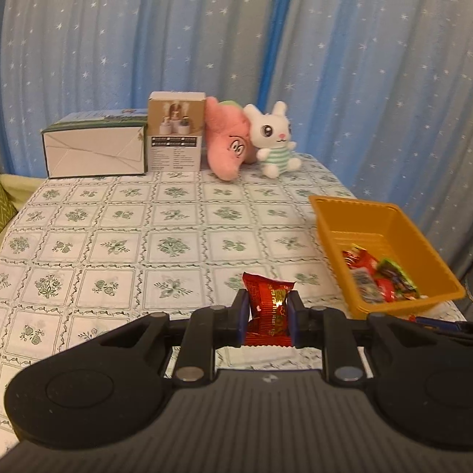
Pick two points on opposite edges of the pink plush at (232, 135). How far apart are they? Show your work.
Physical size ≈ 10.9 cm
Edge pixels: (205, 140), (249, 133)
Size in pixels = √((249 − 205)² + (140 − 133)²) = 45 px
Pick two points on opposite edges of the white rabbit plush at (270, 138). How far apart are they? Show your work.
Physical size ≈ 9.7 cm
Edge pixels: (252, 143), (290, 133)
Size in pixels = √((290 − 252)² + (143 − 133)²) = 39 px
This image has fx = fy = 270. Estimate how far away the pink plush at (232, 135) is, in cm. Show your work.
Depth = focal length × physical size ÷ size in pixels = 270 × 10.9 ÷ 45 = 65.4 cm
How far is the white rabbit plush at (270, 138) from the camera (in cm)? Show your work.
Depth = focal length × physical size ÷ size in pixels = 270 × 9.7 ÷ 39 = 67.2 cm
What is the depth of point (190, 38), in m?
0.676
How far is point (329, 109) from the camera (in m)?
0.852
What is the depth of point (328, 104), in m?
0.840
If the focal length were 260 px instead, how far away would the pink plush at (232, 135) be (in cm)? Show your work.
Depth = focal length × physical size ÷ size in pixels = 260 × 10.9 ÷ 45 = 63.0 cm
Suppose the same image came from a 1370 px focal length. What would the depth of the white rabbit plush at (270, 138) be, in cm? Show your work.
Depth = focal length × physical size ÷ size in pixels = 1370 × 9.7 ÷ 39 = 340.7 cm
